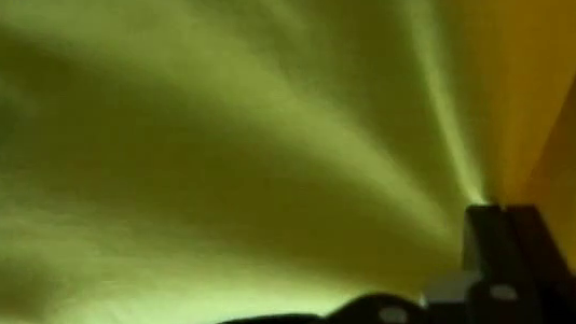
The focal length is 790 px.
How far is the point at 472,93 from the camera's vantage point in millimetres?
176

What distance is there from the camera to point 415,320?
0.118m

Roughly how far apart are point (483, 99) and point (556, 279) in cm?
5.7

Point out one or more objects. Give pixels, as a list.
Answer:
- yellow pillow (209, 54)

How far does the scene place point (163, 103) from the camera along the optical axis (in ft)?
0.671

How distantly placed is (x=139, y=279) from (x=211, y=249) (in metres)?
0.021

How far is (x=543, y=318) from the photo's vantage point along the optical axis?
12.0 cm

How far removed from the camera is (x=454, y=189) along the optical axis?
18.1 centimetres

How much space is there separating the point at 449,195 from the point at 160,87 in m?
0.078

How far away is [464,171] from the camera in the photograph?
0.588 feet

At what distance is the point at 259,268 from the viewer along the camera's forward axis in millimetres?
199

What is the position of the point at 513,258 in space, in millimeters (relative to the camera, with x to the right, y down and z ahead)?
(41, 17, 139)

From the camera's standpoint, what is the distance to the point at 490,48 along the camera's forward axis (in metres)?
0.176

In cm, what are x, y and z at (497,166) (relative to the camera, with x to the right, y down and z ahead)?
(4.8, 0.1, 17.6)

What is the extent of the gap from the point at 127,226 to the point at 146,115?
0.094 ft
